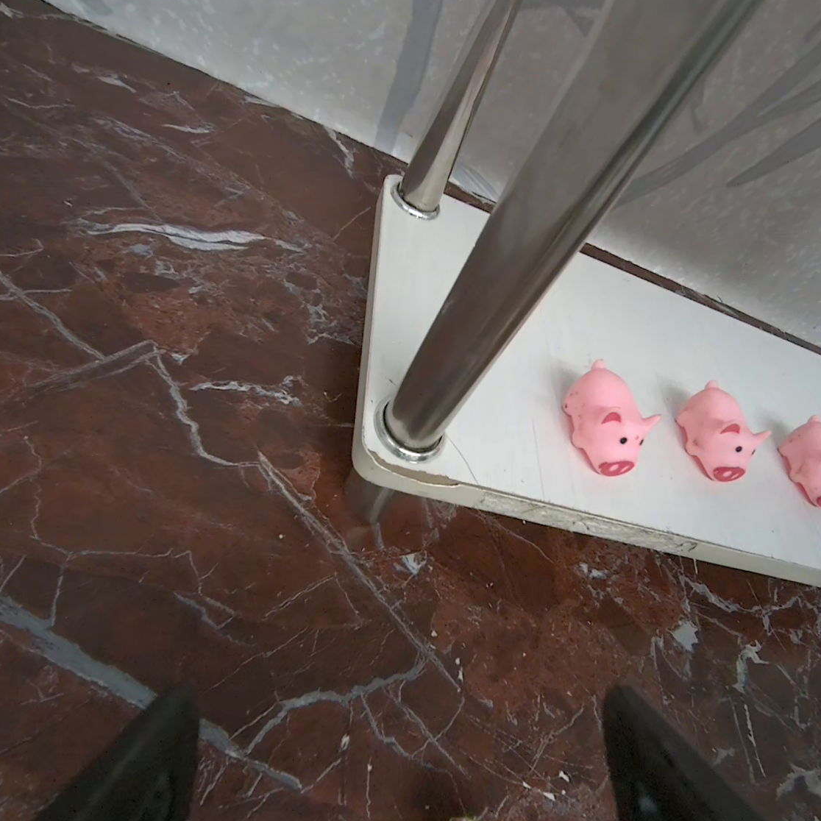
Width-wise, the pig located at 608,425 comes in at 41mm.
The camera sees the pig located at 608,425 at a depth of 221mm.
